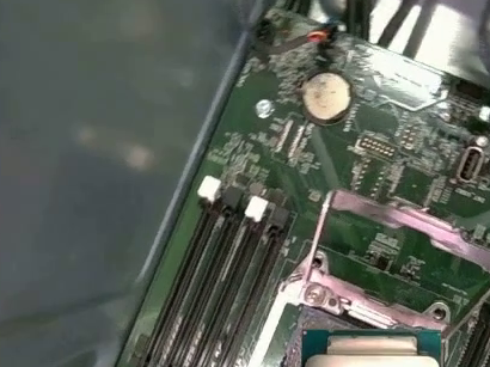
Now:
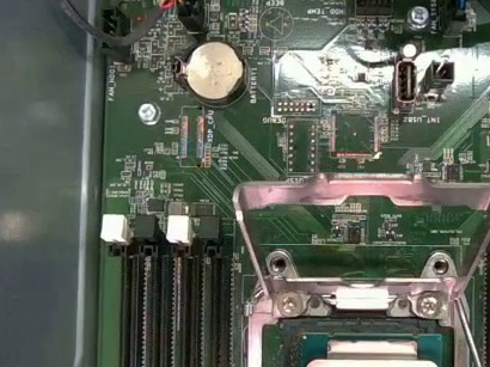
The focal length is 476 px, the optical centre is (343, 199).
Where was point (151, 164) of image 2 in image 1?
[250, 146]
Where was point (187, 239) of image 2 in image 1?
[259, 217]
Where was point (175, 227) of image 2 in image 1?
[254, 205]
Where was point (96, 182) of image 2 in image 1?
[204, 144]
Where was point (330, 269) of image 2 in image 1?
[355, 280]
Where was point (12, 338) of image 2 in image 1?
[116, 243]
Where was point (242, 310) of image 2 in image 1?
[275, 284]
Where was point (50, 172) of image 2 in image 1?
[182, 131]
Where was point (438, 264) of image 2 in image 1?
[438, 311]
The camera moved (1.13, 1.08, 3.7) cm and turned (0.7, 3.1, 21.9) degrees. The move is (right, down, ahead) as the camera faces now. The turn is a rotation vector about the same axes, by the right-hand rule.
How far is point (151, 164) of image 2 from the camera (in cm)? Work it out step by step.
Same point in image 1: (250, 146)
Lens distortion: small
With the camera's turn undone = (250, 146) rotated by (-0.7, -3.1, -21.9) degrees = (211, 195)
Shift in x = 211 - 151 = 60 px
Pixels from centre = 211 - 343 = -132 px
Depth = (focal length * move right - pixels from centre * move ahead) / shift = (476 * 1.13 - (-132) * 3.7) / 60 = (537.88 - (-488.4)) / 60 = 1026.28 / 60 = 17.1 cm
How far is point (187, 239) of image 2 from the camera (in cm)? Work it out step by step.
Same point in image 1: (259, 217)
Lens distortion: small
With the camera's turn undone = (259, 217) rotated by (-0.7, -3.1, -21.9) degrees = (247, 258)
Shift in x = 247 - 187 = 60 px
Pixels from centre = 247 - 343 = -96 px
Depth = (focal length * move right - pixels from centre * move ahead) / shift = (476 * 1.13 - (-96) * 3.7) / 60 = (537.88 - (-355.2)) / 60 = 893.08 / 60 = 14.9 cm
